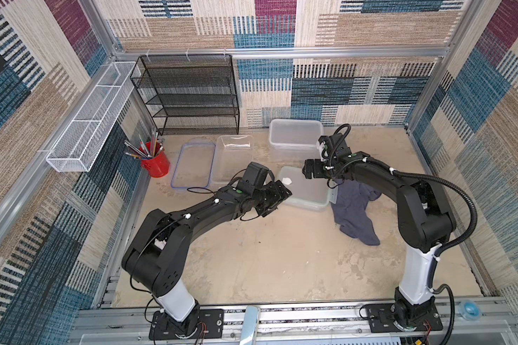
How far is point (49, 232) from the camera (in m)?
0.680
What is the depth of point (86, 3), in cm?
80.0
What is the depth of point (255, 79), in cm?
106.9
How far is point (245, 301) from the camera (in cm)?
78.8
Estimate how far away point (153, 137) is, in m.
1.028
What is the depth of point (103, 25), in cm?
86.0
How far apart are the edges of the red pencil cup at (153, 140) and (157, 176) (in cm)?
15.3
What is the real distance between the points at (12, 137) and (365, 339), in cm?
100.0
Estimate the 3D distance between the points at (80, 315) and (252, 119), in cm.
90.4
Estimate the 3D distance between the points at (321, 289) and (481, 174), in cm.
62.5
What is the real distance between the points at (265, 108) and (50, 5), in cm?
75.4
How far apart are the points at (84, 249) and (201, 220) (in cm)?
52.7
